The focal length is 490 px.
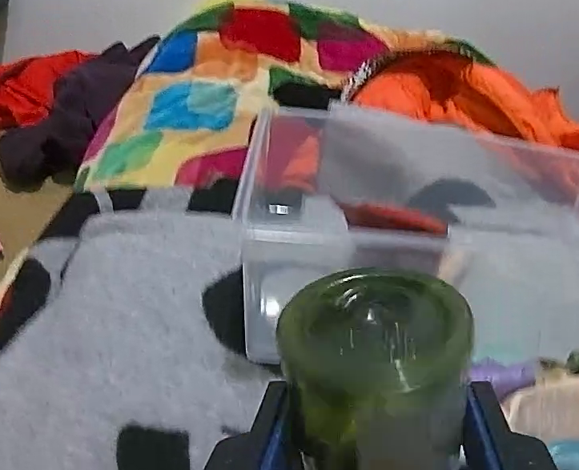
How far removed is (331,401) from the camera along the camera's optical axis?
0.302 feet

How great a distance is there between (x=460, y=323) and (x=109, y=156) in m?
0.59

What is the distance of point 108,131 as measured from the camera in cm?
67.6

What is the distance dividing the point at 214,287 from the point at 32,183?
702mm

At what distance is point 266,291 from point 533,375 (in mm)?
123

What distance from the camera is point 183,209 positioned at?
0.36 metres

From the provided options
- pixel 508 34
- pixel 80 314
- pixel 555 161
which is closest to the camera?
pixel 80 314

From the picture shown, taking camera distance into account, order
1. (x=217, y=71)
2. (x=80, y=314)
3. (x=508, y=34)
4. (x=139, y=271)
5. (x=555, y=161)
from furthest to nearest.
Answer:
(x=508, y=34) > (x=217, y=71) > (x=555, y=161) > (x=139, y=271) > (x=80, y=314)

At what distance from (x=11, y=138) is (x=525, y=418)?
3.127ft

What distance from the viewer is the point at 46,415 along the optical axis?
7.24 inches

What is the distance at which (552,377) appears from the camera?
8.27 inches

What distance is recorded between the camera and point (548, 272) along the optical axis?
0.641 ft

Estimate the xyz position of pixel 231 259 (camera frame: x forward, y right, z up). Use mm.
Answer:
(293, -35, -14)

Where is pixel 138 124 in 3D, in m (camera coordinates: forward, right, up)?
(0.663, -0.216, 0.156)

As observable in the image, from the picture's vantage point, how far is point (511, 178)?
338 mm

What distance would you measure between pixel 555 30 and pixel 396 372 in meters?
2.10

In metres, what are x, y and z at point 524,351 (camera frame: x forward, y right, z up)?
(0.222, 0.117, -0.059)

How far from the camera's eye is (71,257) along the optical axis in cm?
29.1

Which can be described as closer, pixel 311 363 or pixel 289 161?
pixel 311 363

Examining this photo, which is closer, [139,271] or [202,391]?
[202,391]

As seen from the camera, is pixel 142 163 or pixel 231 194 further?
pixel 142 163

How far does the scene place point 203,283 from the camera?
270mm

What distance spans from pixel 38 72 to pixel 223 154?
748 mm
